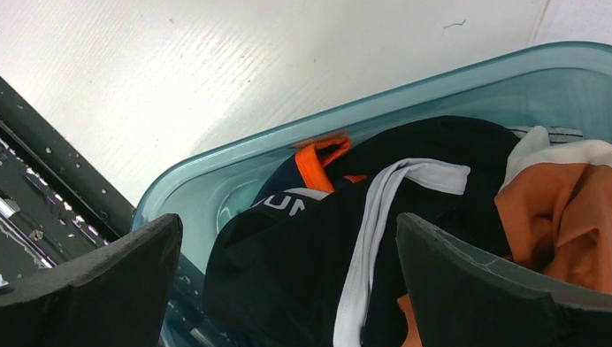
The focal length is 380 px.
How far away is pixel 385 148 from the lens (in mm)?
280

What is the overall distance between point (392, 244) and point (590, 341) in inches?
7.06

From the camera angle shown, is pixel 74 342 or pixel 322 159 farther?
pixel 322 159

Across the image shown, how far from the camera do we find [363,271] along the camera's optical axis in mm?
237

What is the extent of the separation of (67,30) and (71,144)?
0.344ft

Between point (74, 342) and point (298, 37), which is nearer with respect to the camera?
point (74, 342)

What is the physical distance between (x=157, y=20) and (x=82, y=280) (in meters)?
0.301

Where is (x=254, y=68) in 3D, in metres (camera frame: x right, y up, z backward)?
(-0.044, 0.089, -0.325)

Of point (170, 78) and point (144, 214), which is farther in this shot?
point (170, 78)

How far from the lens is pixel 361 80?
1.045ft

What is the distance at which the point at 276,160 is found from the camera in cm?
31.0

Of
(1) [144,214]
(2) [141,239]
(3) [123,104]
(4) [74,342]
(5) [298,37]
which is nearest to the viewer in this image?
(4) [74,342]

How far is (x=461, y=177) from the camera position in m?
0.247

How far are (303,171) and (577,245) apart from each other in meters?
0.172

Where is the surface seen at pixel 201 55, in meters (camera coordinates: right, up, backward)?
(-0.091, 0.102, -0.327)

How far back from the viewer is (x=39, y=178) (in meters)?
0.358

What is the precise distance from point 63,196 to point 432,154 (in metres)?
0.340

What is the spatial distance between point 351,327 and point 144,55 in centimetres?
27.9

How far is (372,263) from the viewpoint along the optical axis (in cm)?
23.4

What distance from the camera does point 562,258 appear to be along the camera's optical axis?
0.728 feet

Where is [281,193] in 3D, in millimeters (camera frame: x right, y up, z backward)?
(-18, -15, -281)

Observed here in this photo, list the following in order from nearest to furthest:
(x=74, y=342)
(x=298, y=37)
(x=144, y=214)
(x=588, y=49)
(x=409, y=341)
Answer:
(x=74, y=342), (x=409, y=341), (x=588, y=49), (x=144, y=214), (x=298, y=37)

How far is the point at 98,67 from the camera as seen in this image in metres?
0.337
